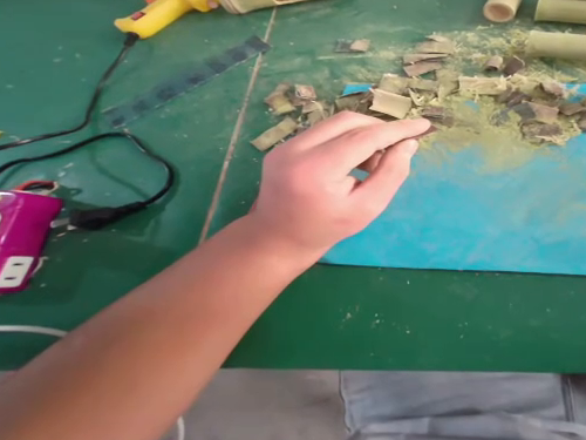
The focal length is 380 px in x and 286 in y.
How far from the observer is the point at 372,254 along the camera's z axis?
0.29 metres

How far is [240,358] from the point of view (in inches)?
12.63

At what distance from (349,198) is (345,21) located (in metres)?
0.29

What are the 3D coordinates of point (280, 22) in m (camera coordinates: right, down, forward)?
(-0.021, -0.275, 0.405)

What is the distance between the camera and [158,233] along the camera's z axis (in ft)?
1.27

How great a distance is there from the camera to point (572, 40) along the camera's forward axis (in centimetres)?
22.9

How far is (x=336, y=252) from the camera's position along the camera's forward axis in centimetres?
30.5

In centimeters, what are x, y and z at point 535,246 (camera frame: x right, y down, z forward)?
(16.0, 3.1, 23.6)

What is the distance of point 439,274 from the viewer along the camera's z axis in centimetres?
26.5

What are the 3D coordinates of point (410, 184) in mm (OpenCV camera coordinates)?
(86, -33, 293)

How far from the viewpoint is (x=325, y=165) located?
0.21m

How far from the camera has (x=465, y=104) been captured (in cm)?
28.3

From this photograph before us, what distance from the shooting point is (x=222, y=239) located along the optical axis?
10.92 inches

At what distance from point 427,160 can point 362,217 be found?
101mm
